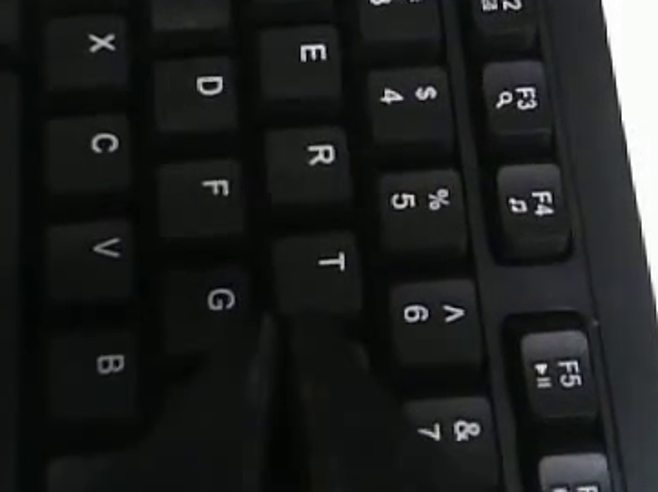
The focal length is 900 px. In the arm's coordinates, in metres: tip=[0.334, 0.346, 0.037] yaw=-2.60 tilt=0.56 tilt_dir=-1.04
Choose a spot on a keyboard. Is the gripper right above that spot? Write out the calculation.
Keyboard: at (208, 51)
Where the gripper would land: (274, 411)
Error right in the image ≈ -0.013 m
Error up in the image ≈ 0.062 m
Image right, in the arm's axes = (cos(yaw), sin(yaw)) = (cos(-2.60), sin(-2.60)) = (-0.857, -0.516)
Image up, in the arm's axes = (-sin(yaw), cos(yaw)) = (0.516, -0.857)
Move = error right × image right + error up × image up = -0.013 × (-0.857, -0.516) + 0.062 × (0.516, -0.857) = (0.043, -0.046) m
Target = tip + move = (0.334, 0.346) + (0.043, -0.046) = (0.377, 0.300) m
Length of the move = √(0.043² + (-0.046)²) = 0.063 m
Lined up (within 0.02 m)? 0.063 ≥ 0.02, so no
